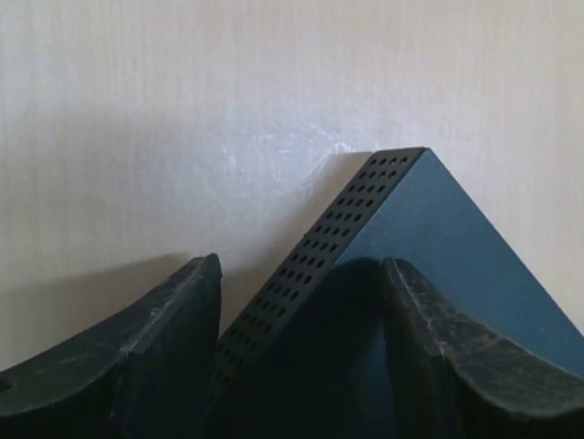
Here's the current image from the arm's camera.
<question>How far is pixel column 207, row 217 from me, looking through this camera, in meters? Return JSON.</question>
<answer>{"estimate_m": 0.154}</answer>
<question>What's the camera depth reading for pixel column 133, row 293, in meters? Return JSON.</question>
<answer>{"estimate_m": 0.148}</answer>
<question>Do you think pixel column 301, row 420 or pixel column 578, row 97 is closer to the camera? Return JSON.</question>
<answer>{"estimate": "pixel column 301, row 420"}</answer>
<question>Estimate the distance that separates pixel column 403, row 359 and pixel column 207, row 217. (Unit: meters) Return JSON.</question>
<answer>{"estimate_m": 0.065}</answer>
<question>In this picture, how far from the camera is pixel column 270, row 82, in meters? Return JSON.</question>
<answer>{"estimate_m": 0.159}</answer>
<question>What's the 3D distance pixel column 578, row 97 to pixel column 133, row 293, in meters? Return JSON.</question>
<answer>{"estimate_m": 0.160}</answer>
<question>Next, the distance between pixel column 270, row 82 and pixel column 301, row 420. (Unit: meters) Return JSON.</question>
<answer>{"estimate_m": 0.084}</answer>
